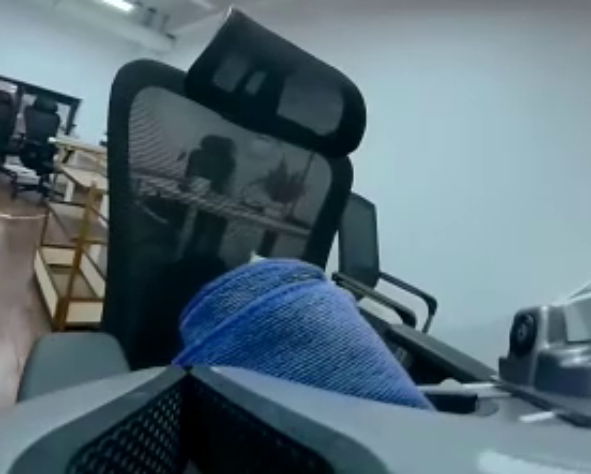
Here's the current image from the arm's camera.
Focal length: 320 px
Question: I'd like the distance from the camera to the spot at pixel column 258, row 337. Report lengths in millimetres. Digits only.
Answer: 117

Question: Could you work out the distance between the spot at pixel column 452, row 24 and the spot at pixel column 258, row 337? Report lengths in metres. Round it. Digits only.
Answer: 2.50

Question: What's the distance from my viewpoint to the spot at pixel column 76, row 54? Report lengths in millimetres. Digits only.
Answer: 3332

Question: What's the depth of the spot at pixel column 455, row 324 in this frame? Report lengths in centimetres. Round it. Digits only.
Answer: 178

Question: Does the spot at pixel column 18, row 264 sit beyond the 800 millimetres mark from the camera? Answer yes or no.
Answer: Yes

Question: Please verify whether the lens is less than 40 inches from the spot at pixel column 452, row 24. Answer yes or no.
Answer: No

